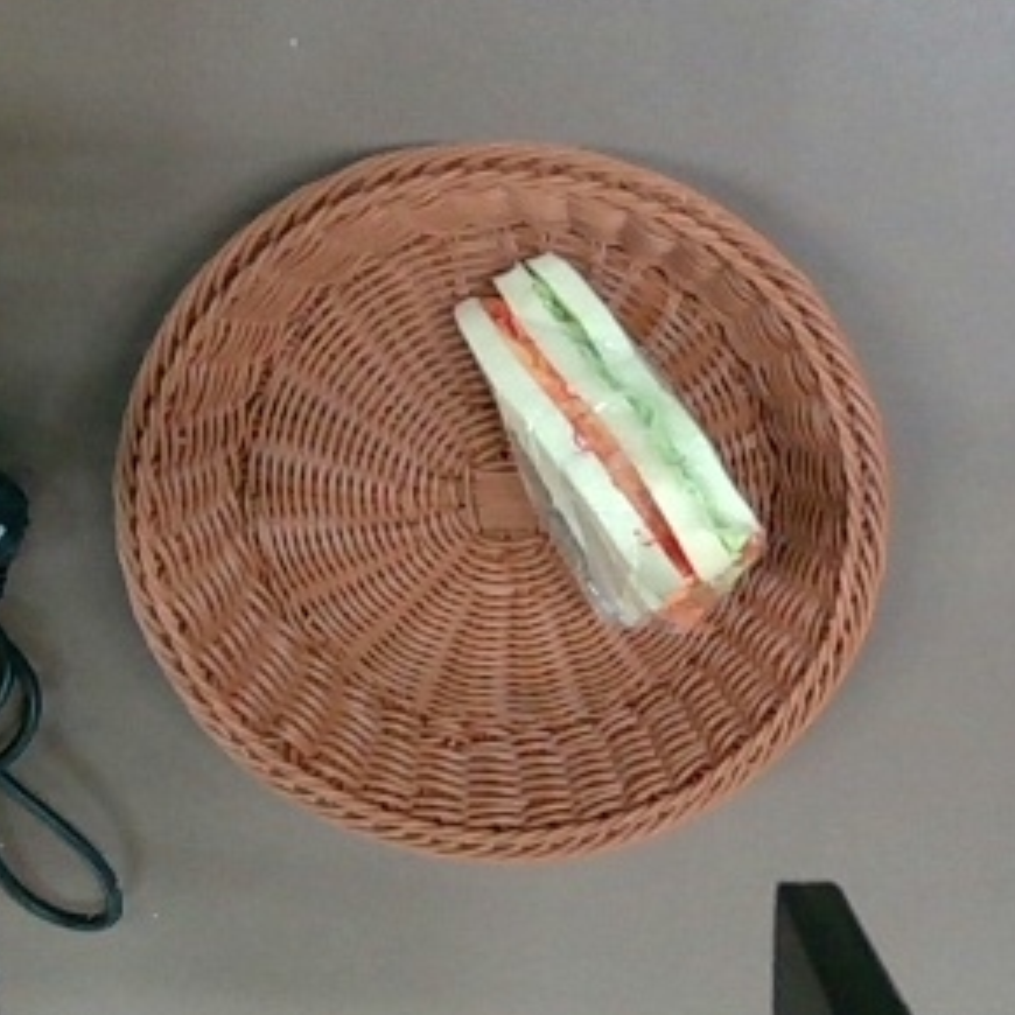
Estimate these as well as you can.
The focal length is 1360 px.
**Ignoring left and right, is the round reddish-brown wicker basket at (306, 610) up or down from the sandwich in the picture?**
Down

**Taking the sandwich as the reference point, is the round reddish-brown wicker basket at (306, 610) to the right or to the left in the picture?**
Left

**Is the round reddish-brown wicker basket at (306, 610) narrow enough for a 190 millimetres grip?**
No

